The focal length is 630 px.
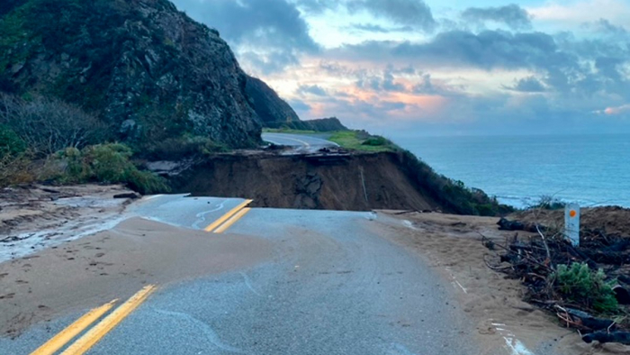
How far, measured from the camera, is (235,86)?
43.5 metres

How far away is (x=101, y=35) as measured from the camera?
38844 millimetres

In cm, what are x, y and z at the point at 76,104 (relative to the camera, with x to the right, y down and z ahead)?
(-1298, -395, 3462)

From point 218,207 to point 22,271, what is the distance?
7.71m

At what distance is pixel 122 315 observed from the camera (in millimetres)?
5898

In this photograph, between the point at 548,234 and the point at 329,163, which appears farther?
the point at 329,163

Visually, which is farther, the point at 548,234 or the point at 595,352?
the point at 548,234

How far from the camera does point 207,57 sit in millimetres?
42312

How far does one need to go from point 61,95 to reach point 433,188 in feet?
71.5

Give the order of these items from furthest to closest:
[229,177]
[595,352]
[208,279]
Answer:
[229,177] > [208,279] > [595,352]

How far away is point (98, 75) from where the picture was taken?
121ft

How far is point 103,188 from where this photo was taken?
1894cm

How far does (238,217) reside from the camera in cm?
1336

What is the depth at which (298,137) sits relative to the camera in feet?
171

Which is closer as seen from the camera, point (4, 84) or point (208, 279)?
point (208, 279)

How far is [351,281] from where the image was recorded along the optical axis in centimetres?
780

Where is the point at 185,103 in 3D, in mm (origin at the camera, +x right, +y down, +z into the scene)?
(-7566, -4350, 37188)

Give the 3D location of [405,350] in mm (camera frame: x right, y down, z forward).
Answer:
(752, 1433, 5277)

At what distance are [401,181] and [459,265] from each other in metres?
26.7

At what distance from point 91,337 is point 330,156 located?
28538 millimetres

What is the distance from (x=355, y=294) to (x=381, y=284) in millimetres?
645

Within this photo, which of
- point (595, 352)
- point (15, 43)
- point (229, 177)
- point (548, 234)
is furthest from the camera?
point (15, 43)

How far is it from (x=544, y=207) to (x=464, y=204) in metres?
17.9
